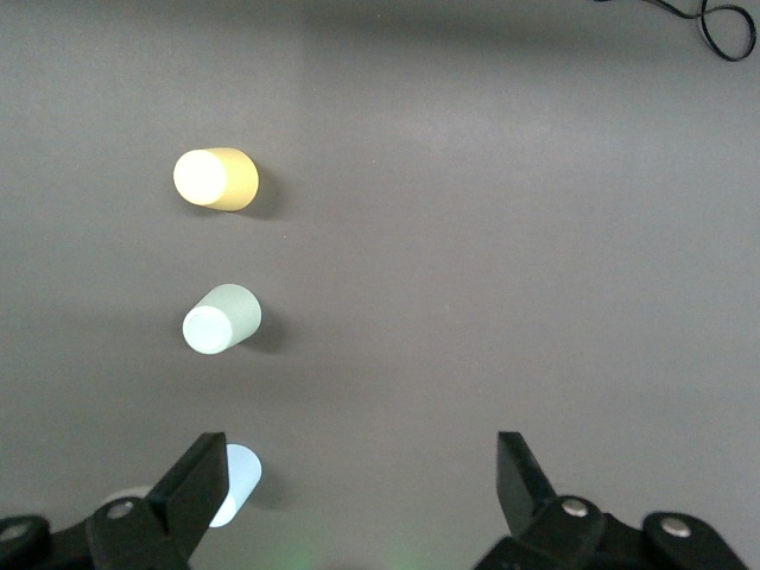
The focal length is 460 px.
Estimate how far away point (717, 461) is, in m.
0.634
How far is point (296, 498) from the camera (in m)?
0.648
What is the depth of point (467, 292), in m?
0.588
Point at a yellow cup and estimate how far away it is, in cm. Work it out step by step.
Pixel: (217, 178)
Opposite edges: (216, 149), (216, 208)
Size in the image = 208 - 149 = 59 px
True size: about 6.3 cm
Depth = focal length * true size / size in the image = 460 * 6.3 / 59 = 49.1 cm
